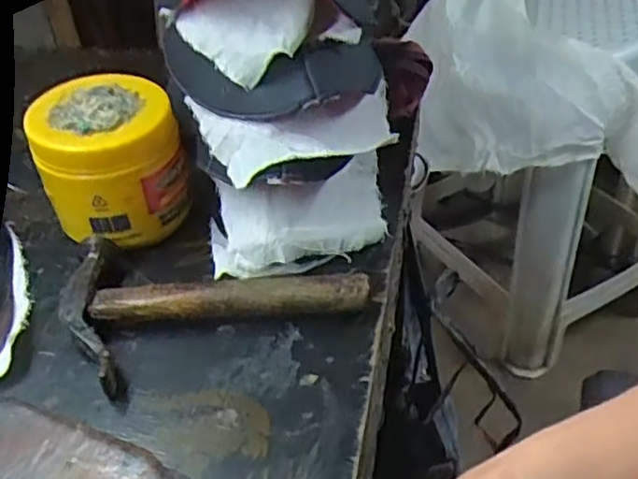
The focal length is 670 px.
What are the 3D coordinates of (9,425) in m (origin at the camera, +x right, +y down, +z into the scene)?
(-0.157, 0.094, 0.341)

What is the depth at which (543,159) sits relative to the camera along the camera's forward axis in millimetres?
969

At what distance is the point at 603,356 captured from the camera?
1255mm

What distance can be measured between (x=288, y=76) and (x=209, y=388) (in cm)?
18.7

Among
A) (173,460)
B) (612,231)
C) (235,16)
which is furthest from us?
(612,231)

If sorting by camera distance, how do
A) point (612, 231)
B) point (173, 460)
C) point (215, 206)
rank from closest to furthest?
point (173, 460), point (215, 206), point (612, 231)

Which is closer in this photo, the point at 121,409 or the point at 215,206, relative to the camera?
the point at 121,409

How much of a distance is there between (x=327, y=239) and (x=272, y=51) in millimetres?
122

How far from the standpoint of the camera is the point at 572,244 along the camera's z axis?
1110 millimetres

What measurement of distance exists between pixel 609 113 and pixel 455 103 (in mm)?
219

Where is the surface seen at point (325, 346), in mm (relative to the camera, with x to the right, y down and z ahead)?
(4, 63, 392)

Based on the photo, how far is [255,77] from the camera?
15.83 inches

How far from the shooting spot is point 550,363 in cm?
123.4

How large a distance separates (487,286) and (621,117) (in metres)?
0.43

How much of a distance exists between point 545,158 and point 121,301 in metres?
0.74

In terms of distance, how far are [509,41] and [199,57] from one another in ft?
2.36

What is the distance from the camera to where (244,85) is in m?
0.41

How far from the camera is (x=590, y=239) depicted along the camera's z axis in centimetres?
141.8

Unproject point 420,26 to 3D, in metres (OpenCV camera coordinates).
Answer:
(0.168, -0.351, 1.109)

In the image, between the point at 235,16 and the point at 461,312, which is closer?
the point at 235,16

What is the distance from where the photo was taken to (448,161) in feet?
3.43

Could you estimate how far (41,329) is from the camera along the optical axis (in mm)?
418
